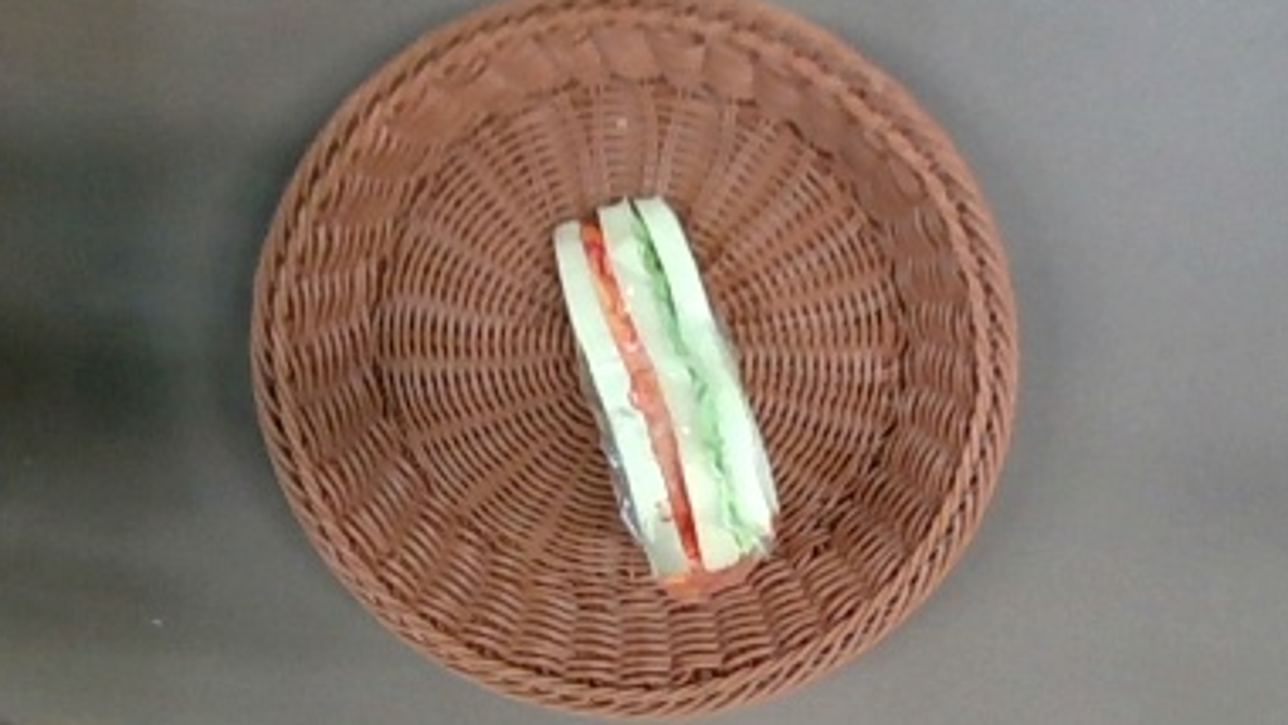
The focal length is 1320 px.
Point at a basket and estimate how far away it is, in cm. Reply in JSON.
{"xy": [421, 215], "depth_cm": 53.4}
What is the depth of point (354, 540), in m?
0.537
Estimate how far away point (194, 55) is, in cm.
53.3
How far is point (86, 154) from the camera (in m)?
0.546
